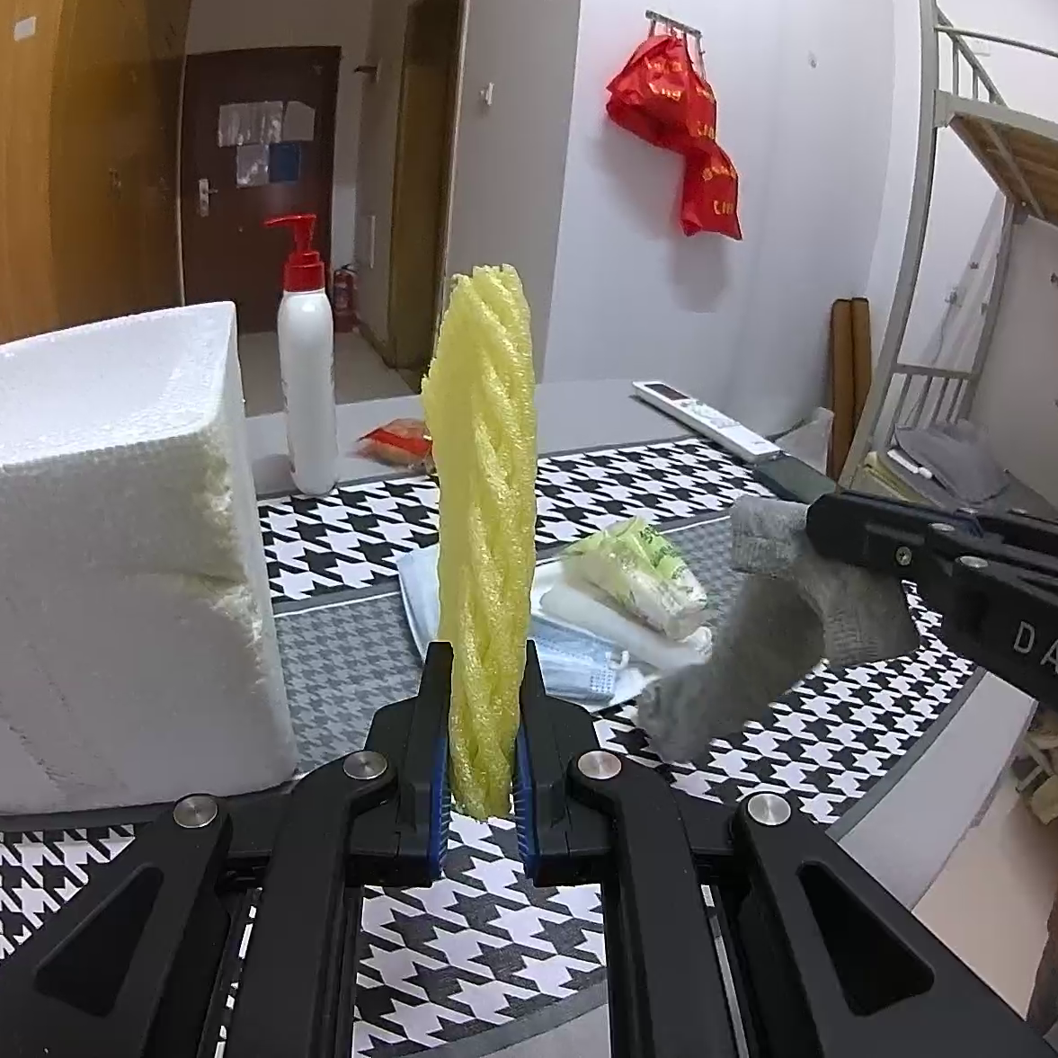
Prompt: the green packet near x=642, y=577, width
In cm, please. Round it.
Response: 5 cm

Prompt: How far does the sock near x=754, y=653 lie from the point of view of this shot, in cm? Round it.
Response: 17 cm

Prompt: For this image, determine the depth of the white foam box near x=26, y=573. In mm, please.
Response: 112 mm

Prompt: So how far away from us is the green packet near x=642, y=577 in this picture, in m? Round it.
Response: 0.28 m

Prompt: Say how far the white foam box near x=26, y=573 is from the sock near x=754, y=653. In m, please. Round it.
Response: 0.23 m

